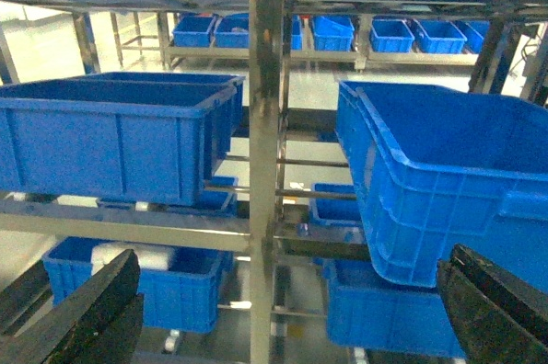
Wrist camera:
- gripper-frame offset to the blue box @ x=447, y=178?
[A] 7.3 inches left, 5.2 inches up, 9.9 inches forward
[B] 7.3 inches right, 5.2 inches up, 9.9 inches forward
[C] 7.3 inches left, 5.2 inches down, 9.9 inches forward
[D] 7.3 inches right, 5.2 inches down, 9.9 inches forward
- D
